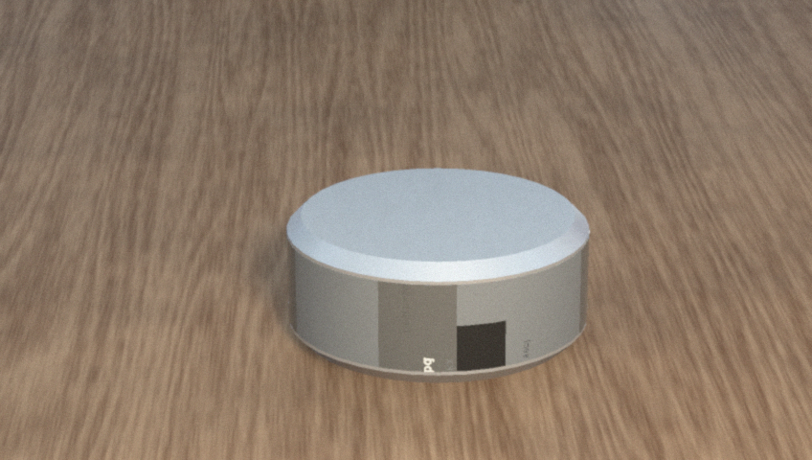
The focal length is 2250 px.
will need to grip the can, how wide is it roughly 3.3 inches
